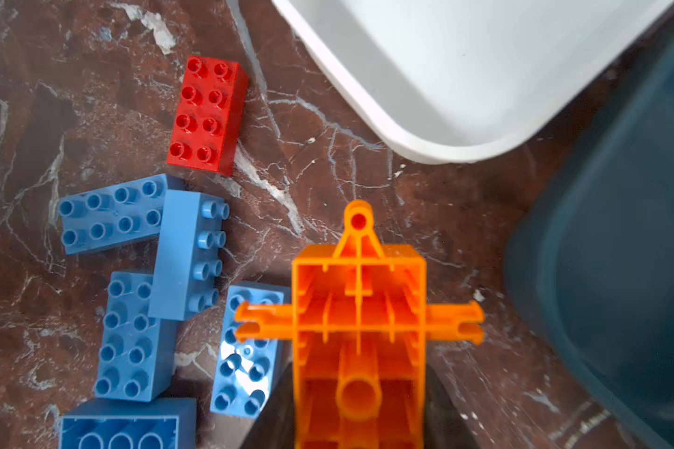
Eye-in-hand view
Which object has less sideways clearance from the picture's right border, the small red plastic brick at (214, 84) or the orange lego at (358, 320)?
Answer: the orange lego
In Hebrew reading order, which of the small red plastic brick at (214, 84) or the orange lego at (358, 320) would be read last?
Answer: the small red plastic brick
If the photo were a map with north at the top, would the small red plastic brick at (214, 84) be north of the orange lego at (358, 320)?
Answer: yes
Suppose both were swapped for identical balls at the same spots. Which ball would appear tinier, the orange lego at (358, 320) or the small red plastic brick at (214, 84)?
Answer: the small red plastic brick
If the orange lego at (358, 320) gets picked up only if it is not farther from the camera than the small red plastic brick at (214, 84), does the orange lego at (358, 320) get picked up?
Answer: yes
